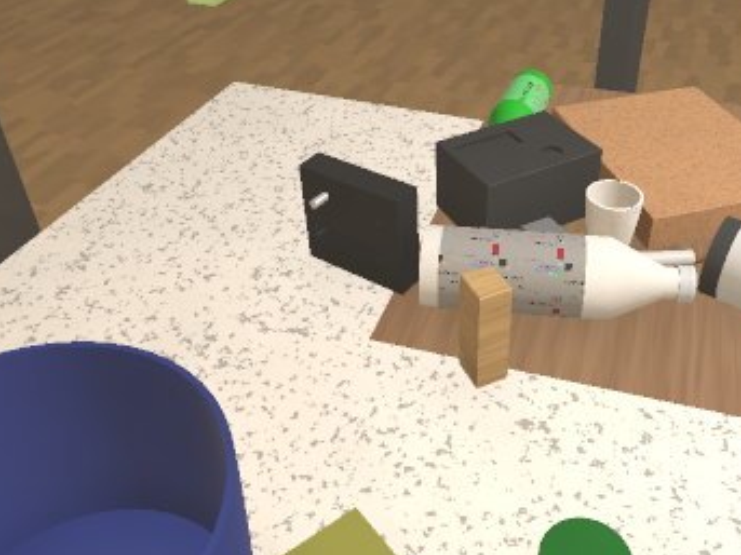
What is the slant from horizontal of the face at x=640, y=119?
Approx. 0 deg.
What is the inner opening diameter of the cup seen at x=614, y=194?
Approx. 0.045 m.
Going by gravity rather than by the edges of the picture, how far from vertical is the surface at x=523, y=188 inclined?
Approx. 1 deg.
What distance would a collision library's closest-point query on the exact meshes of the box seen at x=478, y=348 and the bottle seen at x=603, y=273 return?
Approx. 0.029 m.
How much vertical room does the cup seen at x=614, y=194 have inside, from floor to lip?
Approx. 0.046 m.
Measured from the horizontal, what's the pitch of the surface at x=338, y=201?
Approx. 89 deg.
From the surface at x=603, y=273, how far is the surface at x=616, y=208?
Approx. 0.148 m.
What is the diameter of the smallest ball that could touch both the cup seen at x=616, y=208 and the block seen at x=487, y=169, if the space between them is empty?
Approx. 0.016 m.
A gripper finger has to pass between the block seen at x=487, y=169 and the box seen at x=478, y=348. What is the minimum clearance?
Approx. 0.129 m.
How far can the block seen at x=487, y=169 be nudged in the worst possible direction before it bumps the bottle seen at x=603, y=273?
Approx. 0.032 m.
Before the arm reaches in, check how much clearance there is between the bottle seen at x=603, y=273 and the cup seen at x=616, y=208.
Approx. 0.041 m.
